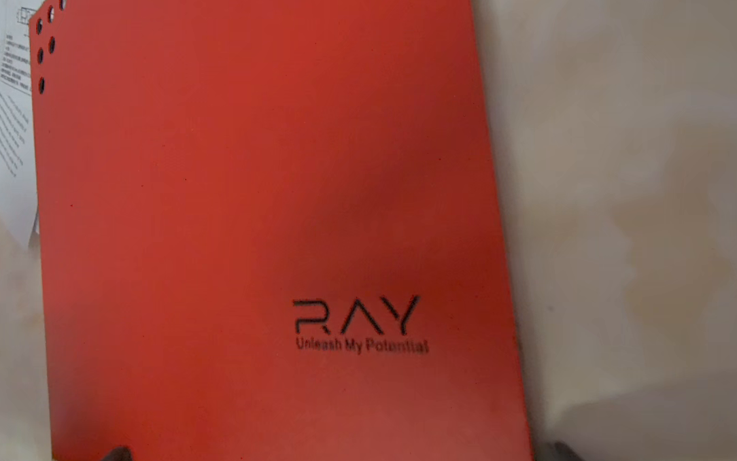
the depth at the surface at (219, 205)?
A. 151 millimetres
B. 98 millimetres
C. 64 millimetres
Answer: A
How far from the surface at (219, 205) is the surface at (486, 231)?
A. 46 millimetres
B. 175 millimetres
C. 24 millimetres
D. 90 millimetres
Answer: D
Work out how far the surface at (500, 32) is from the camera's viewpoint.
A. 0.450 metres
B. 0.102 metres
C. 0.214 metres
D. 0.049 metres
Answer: B
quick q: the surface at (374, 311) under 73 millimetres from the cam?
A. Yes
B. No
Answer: B
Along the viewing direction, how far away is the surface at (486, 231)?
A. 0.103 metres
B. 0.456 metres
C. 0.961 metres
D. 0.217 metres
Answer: A
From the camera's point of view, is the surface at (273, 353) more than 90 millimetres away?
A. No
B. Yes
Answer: B
